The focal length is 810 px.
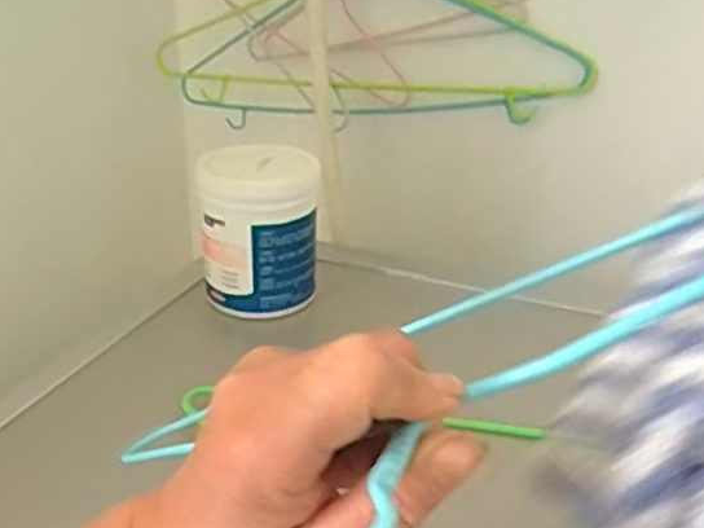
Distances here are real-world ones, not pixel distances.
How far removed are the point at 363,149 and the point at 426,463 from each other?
0.66 metres

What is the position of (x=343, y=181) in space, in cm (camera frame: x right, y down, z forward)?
(-1.1, -8.7, 86.3)

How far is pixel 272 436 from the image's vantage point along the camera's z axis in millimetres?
219

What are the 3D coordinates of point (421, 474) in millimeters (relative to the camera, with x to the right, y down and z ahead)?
(19, 60, 232)

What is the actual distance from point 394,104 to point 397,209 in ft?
0.36

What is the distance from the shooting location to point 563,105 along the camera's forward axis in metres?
0.82

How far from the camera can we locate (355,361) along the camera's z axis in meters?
0.21

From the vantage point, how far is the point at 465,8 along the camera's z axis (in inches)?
32.64

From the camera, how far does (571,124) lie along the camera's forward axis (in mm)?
821

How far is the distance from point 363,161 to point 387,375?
26.56 inches

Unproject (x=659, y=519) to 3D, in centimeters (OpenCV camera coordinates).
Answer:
(9.5, 8.0, 25.9)

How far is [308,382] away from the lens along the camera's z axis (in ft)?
0.71

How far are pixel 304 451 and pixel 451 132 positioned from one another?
68.1 cm

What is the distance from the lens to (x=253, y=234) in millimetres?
603

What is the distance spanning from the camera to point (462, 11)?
0.83m

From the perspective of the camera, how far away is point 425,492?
232mm
